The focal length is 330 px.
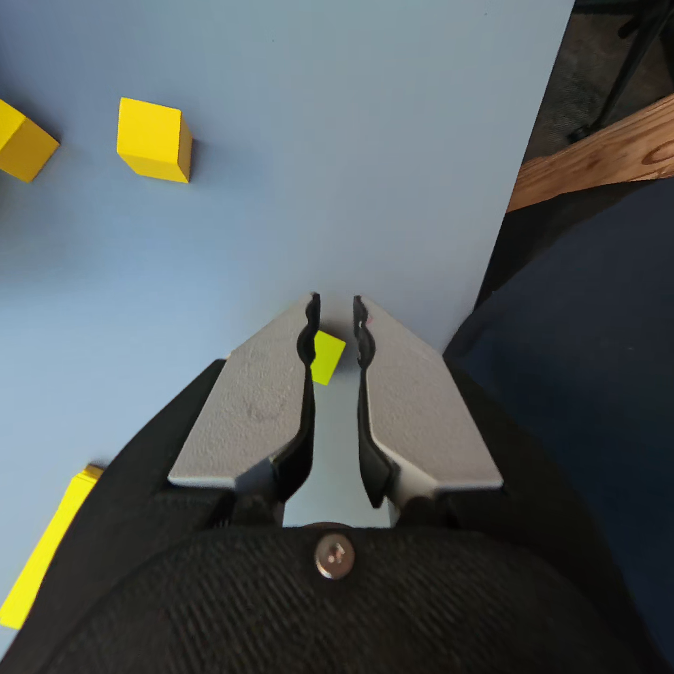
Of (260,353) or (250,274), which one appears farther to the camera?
(250,274)

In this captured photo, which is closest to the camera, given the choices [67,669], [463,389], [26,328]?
[67,669]

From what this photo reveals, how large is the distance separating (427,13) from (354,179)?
0.11 metres

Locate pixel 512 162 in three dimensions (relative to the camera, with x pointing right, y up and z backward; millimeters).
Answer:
(118, 119, -217)

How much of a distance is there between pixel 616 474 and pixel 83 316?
0.25m

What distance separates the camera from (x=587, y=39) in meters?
1.10

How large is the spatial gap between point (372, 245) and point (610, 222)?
0.13 m

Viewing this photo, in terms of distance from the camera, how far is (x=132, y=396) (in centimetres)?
17.9

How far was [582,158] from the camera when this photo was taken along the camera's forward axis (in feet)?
2.05

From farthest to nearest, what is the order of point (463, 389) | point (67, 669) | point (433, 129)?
1. point (433, 129)
2. point (463, 389)
3. point (67, 669)

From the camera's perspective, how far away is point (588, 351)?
14.8 cm

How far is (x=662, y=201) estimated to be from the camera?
0.548 ft

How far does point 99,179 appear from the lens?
16.5 centimetres

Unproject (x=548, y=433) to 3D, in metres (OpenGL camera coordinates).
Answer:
(0.096, -0.043, -0.149)

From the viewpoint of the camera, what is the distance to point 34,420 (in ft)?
0.56

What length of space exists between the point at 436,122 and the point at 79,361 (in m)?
0.25

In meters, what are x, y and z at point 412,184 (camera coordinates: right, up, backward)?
(0.048, 0.097, -0.203)

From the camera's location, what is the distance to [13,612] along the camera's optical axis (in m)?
0.17

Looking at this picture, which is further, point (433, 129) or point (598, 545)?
point (433, 129)

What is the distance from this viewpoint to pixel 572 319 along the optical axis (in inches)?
6.35

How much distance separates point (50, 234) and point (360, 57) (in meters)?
0.20

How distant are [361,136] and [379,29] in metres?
0.06

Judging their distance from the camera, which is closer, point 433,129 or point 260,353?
point 260,353
